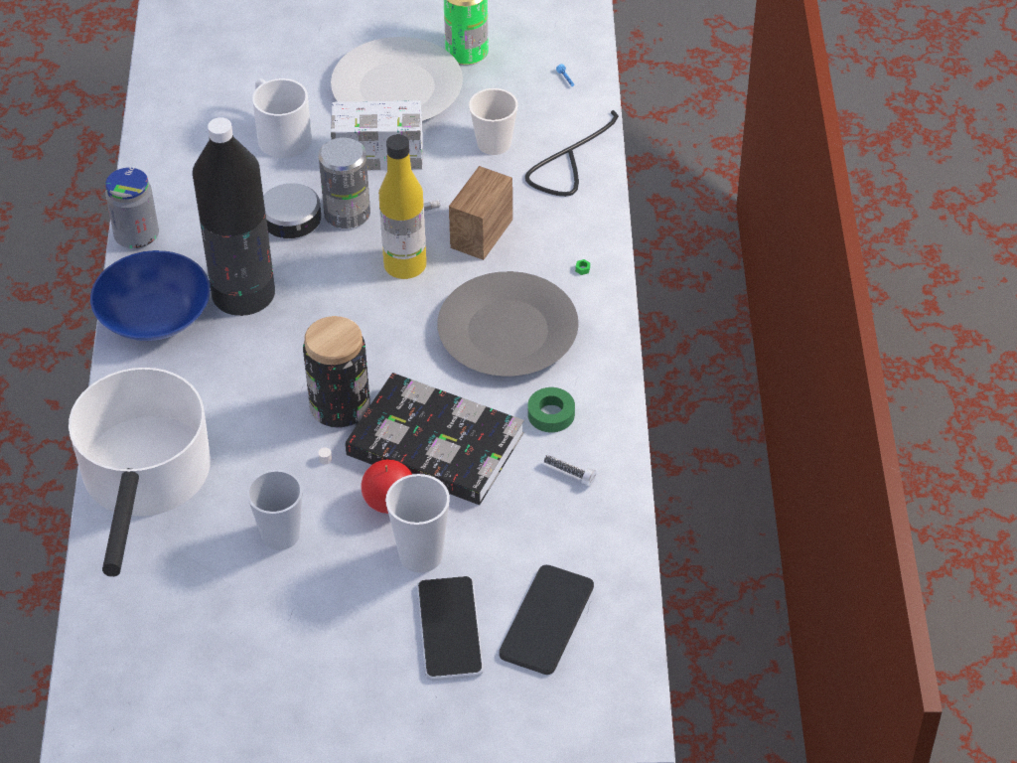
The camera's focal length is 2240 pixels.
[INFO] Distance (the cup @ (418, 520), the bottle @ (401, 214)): 0.46m
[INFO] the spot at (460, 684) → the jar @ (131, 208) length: 0.86m
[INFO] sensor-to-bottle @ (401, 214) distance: 3.01m
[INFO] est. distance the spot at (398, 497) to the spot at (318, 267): 0.50m
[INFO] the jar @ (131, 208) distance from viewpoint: 3.08m
